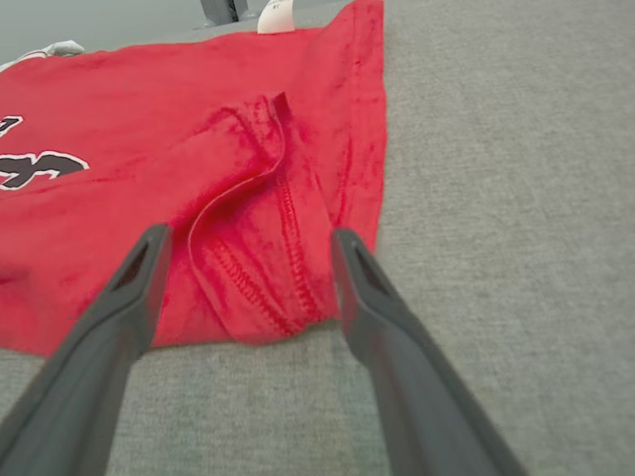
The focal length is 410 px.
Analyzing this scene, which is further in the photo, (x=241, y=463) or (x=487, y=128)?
(x=487, y=128)

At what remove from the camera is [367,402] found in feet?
0.401

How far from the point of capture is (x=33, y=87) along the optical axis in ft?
0.859

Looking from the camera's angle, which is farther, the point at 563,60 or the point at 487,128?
the point at 563,60

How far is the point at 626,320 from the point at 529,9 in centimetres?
19.4

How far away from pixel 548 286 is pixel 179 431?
123 millimetres

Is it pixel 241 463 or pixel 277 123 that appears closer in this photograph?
pixel 241 463

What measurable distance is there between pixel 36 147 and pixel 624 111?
289mm

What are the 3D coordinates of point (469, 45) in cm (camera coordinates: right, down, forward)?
(8.1, -10.4, 22.3)

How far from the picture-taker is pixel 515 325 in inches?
5.21

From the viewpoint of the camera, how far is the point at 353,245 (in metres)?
0.099

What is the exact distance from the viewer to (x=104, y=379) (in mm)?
64

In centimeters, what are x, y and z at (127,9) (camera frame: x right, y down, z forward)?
(-26.8, -32.7, 52.1)

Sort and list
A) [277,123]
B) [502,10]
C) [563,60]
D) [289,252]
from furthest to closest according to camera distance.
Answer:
1. [502,10]
2. [563,60]
3. [277,123]
4. [289,252]

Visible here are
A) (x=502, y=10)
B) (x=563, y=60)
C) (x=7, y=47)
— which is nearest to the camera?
(x=563, y=60)

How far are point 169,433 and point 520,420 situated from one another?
0.099 metres

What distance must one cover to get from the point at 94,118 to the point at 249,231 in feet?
0.471

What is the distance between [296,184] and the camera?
0.159 meters

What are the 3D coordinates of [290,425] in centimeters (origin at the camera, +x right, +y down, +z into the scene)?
(-0.8, 5.4, 12.0)

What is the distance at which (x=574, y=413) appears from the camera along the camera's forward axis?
0.118 m

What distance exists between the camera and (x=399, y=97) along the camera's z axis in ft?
0.656

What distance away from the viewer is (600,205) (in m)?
0.155
